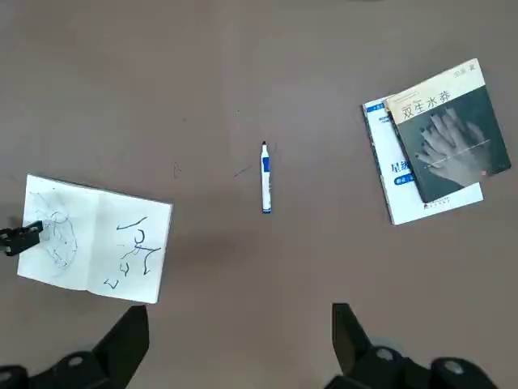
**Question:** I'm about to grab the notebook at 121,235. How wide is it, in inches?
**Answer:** Approximately 9.8 in.

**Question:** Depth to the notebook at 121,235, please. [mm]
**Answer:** Approximately 621 mm.

